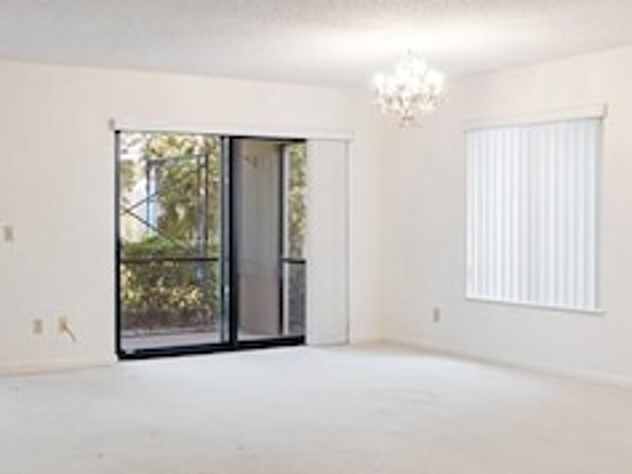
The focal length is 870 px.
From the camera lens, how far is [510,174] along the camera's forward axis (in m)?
7.43

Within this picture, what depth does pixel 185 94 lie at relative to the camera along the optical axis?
709cm

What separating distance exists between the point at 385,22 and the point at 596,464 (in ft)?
8.57

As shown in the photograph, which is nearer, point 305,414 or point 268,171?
point 305,414

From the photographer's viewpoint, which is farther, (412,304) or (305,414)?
(412,304)

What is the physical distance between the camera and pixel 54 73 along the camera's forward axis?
249 inches

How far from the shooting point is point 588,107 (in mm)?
6778

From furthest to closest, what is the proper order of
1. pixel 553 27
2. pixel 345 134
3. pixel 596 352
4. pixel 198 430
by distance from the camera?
1. pixel 345 134
2. pixel 596 352
3. pixel 553 27
4. pixel 198 430

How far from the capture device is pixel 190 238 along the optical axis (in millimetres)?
7457

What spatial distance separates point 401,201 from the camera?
8.32 metres

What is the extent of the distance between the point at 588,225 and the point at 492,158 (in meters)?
1.00

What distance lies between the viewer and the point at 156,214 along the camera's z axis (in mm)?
7270

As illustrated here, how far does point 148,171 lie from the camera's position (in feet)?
23.6

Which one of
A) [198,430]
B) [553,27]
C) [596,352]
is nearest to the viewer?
[198,430]

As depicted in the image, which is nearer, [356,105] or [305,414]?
[305,414]

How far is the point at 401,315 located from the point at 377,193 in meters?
1.15

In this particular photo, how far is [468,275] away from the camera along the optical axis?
25.4ft

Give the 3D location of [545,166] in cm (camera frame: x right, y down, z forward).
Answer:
(166, -55, 716)

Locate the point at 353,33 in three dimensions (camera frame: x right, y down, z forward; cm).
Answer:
(21, -127, 556)

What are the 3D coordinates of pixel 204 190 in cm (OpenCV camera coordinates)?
(-98, -41, 751)

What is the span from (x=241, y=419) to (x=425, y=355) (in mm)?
2879

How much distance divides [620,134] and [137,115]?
344 centimetres

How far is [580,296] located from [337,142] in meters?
2.42
